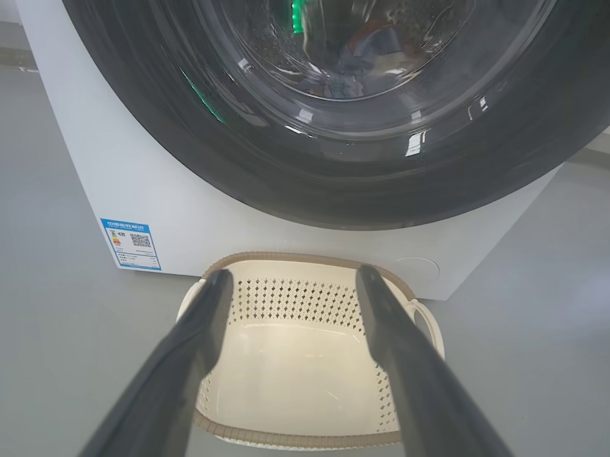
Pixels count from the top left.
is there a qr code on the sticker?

yes, there is

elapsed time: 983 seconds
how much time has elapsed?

983 seconds

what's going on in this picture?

a gripper's two dark fingers are over an empty cream basket on a grey floor, in front of a white front-loading washing machine.

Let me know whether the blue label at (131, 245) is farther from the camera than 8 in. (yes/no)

Yes

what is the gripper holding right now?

nothing, it looks empty

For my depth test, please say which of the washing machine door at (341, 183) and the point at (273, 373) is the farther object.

point at (273, 373)

